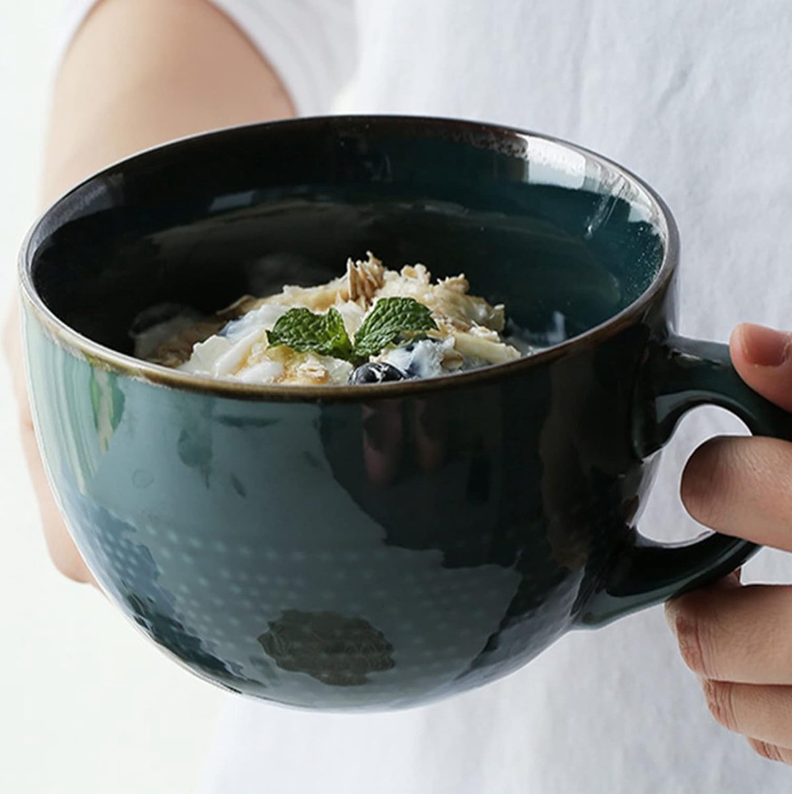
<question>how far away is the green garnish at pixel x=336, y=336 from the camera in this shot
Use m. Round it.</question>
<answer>Maybe 0.42 m.</answer>
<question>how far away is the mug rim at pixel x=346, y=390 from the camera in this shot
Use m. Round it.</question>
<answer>Maybe 0.34 m.</answer>
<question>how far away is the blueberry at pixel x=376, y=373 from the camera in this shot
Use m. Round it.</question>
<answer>Maybe 0.40 m.</answer>
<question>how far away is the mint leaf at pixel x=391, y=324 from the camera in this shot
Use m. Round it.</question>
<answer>Maybe 0.42 m.</answer>
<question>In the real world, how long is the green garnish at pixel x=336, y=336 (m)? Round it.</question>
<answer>Around 0.04 m long.</answer>
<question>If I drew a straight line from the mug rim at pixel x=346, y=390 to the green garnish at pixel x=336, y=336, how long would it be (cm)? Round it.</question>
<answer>Just about 9 cm.</answer>
